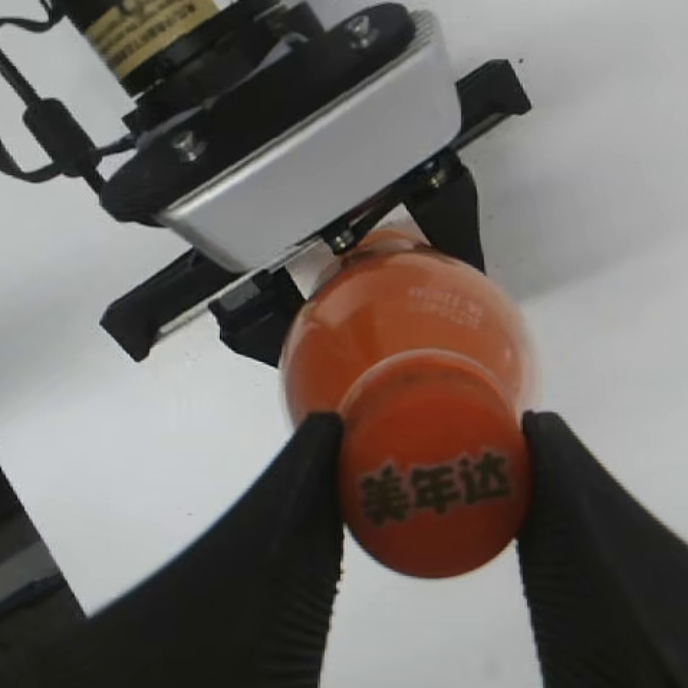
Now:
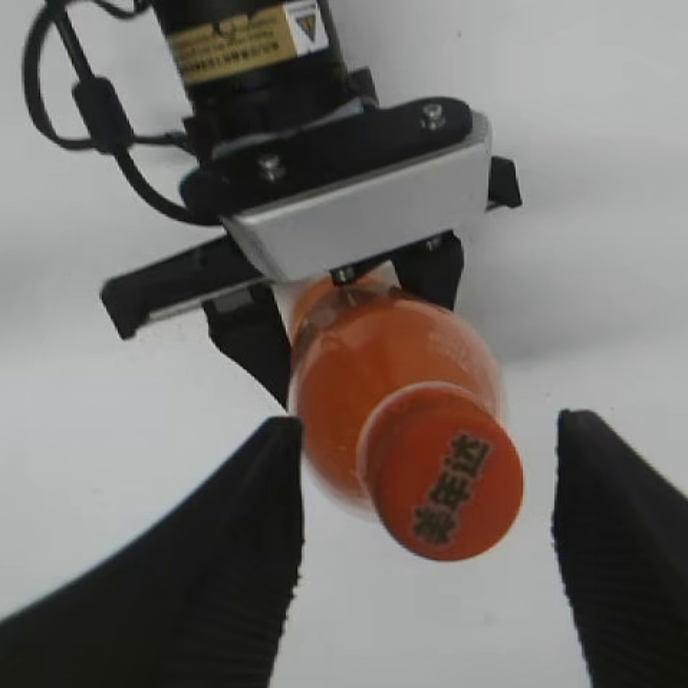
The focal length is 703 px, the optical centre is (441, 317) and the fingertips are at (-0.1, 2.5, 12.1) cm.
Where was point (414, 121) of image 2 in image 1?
[342, 44]
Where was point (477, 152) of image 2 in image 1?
[426, 59]
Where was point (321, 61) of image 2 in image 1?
[249, 8]
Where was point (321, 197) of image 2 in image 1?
[252, 165]
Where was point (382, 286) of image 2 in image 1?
[389, 241]
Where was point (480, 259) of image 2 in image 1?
[509, 178]
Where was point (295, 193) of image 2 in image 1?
[224, 168]
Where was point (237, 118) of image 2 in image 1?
[164, 101]
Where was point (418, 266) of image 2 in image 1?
[423, 209]
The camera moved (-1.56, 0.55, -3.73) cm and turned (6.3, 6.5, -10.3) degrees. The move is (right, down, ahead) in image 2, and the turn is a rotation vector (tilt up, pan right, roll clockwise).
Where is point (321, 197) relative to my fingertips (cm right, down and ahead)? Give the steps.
Same point in image 1: (252, 165)
Lens distortion: small
Without the rotation = (252, 165) rotated by (-6.3, -6.5, 10.3) degrees = (193, 201)
Disparity in x = 193 - 321 = -128 px
Pixels from centre = 193 - 441 = -248 px
Depth = (focal length · move right - pixels from centre · move ahead) / disparity = (703 · (-1.56) - (-248) · (-3.73)) / (-128) = (-1096.68 - 925.04) / (-128) = -2021.72 / (-128) = 15.8 cm
Right of the camera = (x - centre x) · depth / focal length = (321 - 441) · 15.8 / 703 = -2.7 cm
Down from the camera = (y - centre y) · depth / focal length = (197 - 317) · 15.8 / 703 = -2.7 cm
Offset = (right, down, depth) - fingertips = (-2.7, -2.7, 15.8) - (-0.1, 2.5, 12.1) = (-2.6, -5.2, 3.7) cm
Between the fingers? no
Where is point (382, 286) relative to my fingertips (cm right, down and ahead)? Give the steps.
Same point in image 1: (389, 241)
Lens distortion: small
Without the rotation = (389, 241) rotated by (-6.3, -6.5, 10.3) degrees = (316, 302)
Disparity in x = 316 - 382 = -66 px
Pixels from centre = 316 - 441 = -125 px
Depth = (focal length · move right - pixels from centre · move ahead) / disparity = (703 · (-1.56) - (-125) · (-3.73)) / (-66) = (-1096.68 - 466.25) / (-66) = -1562.93 / (-66) = 23.7 cm
Right of the camera = (x - centre x) · depth / focal length = (382 - 441) · 23.7 / 703 = -2.0 cm
Down from the camera = (y - centre y) · depth / focal length = (286 - 317) · 23.7 / 703 = -1.0 cm
Offset = (right, down, depth) - fingertips = (-2.0, -1.0, 23.7) - (-0.1, 2.5, 12.1) = (-1.9, -3.5, 11.6) cm
Between the fingers? no
